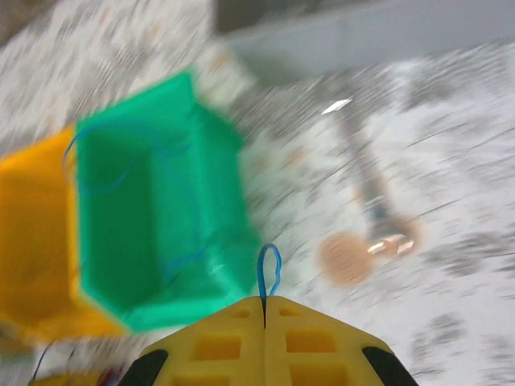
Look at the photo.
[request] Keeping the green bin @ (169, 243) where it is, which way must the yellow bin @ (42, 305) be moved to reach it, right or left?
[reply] right
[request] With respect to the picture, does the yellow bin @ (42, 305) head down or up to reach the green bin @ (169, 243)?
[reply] up
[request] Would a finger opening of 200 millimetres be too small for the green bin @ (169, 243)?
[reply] no
